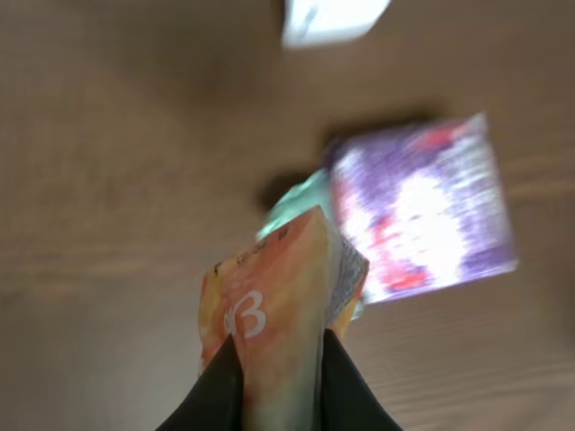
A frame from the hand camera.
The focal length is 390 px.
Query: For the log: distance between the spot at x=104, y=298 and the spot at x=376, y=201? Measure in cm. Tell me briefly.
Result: The spot at x=376, y=201 lies at a distance from the spot at x=104, y=298 of about 23.1 cm.
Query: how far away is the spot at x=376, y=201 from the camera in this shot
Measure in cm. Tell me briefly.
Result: The distance from the camera to the spot at x=376, y=201 is 29.8 cm.
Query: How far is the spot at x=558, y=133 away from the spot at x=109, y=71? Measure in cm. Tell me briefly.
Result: From the spot at x=558, y=133 to the spot at x=109, y=71 it is 43.1 cm.
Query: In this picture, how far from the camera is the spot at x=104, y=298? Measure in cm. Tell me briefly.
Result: Relative to the camera, the spot at x=104, y=298 sits at a depth of 31.1 cm.
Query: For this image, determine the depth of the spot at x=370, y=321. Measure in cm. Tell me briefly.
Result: The depth of the spot at x=370, y=321 is 34.9 cm.
